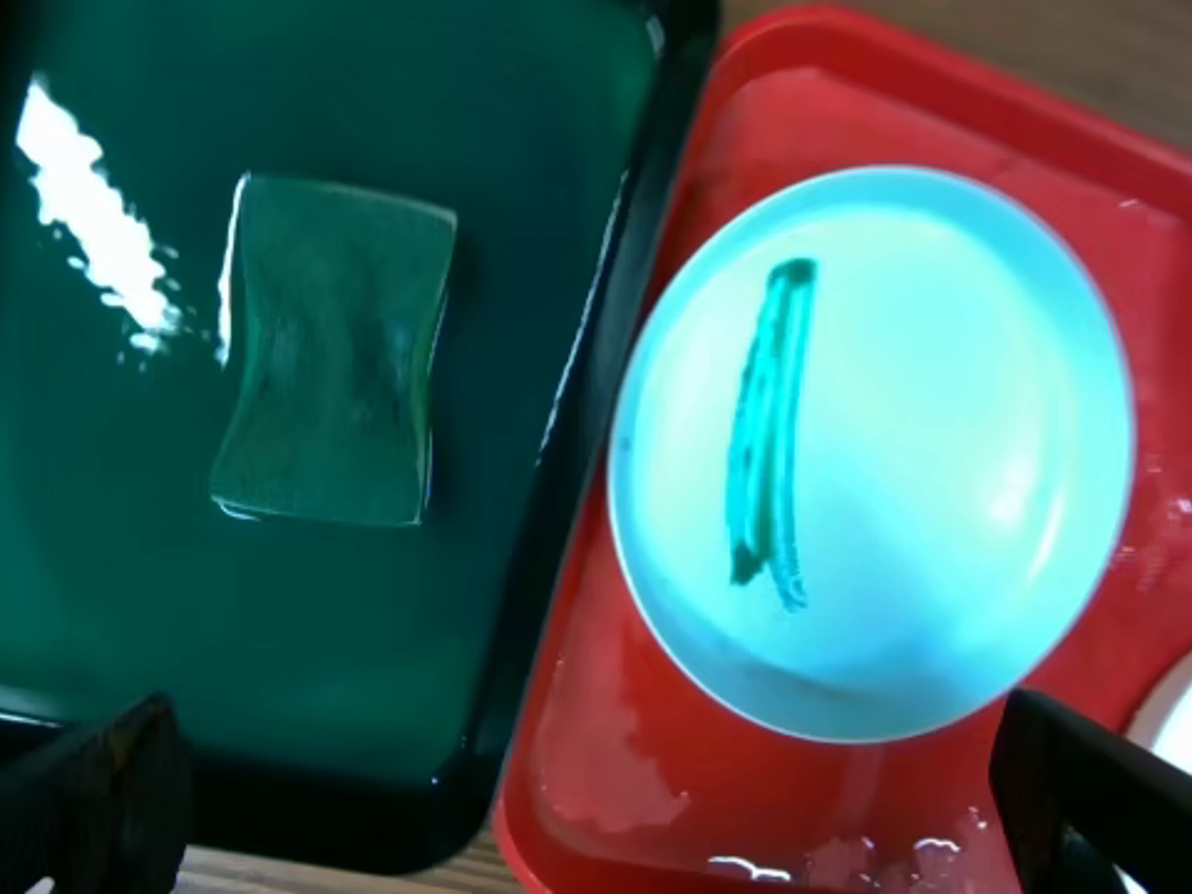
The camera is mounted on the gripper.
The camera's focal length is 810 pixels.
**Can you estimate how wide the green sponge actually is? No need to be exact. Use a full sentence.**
The green sponge has a width of 5 cm.

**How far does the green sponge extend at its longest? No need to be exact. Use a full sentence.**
The maximum extent of the green sponge is roughly 9 cm.

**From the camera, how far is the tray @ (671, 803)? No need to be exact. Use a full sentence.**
As far as I can tell, the tray @ (671, 803) is 28 cm from the camera.

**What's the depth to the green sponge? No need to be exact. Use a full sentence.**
In camera coordinates, the green sponge has a depth of 21 cm.

